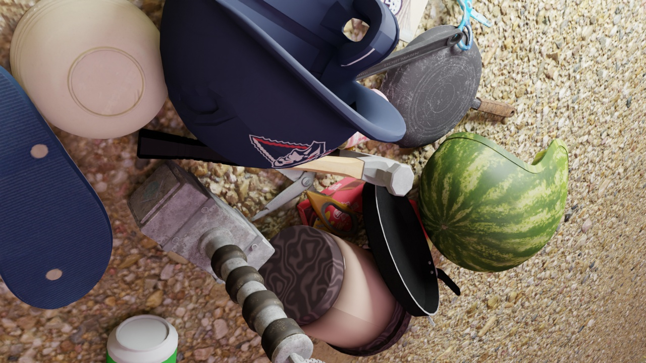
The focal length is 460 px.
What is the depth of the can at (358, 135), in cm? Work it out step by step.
Edge pixels: (379, 90), (346, 149)
Actual size ≈ 9.3 cm
Apparent size = sqrt((379 - 346)^2 + (149 - 90)^2) = 68 px
Distance = focal length * actual size / apparent size = 460 * 9.3 / 68 = 62.9 cm
